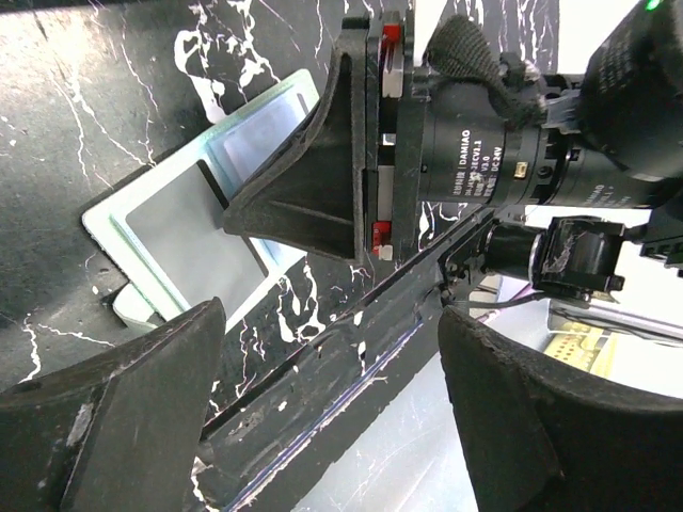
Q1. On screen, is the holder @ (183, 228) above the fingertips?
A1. Yes.

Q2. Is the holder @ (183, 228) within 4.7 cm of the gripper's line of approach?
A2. No.

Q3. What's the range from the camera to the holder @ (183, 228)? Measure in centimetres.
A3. 21.9 cm.

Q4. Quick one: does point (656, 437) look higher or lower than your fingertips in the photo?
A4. Lower.

